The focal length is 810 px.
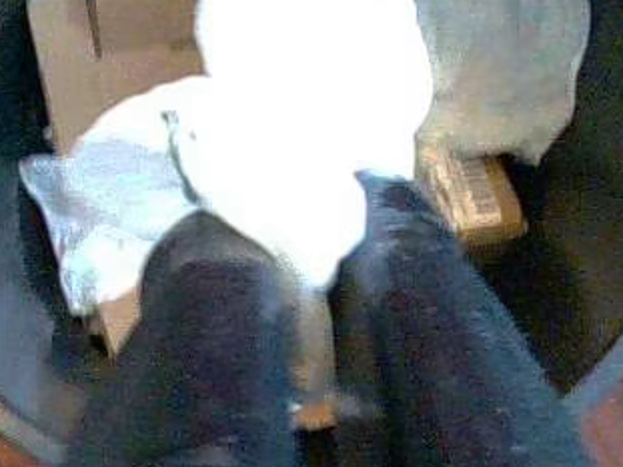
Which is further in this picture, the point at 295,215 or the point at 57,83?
the point at 57,83

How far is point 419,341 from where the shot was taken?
0.064m

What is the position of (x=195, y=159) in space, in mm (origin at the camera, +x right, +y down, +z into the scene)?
(-11, -7, 79)

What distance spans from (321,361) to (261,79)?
0.035 m

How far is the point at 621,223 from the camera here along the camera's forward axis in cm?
29.4

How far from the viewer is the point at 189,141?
78mm

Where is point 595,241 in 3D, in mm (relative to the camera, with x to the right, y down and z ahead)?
(104, 3, 304)

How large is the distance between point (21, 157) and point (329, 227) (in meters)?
0.337

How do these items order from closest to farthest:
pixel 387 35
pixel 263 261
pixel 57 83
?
pixel 263 261
pixel 387 35
pixel 57 83

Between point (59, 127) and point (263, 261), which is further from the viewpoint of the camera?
point (59, 127)

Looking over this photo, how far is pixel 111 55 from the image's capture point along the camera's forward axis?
1.226 ft

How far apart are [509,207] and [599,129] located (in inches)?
1.89

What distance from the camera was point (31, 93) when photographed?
38.8cm

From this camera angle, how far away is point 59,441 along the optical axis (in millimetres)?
232

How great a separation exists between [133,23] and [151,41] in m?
0.011

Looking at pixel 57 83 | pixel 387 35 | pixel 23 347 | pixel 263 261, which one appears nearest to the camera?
pixel 263 261

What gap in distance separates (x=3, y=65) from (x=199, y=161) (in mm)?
325

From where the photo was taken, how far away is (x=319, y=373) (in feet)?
0.242

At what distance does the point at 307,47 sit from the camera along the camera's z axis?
0.099 m

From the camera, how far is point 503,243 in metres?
0.348

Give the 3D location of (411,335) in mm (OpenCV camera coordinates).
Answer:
(8, 8, 64)

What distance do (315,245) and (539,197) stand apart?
11.13 inches

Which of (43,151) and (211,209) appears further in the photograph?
(43,151)
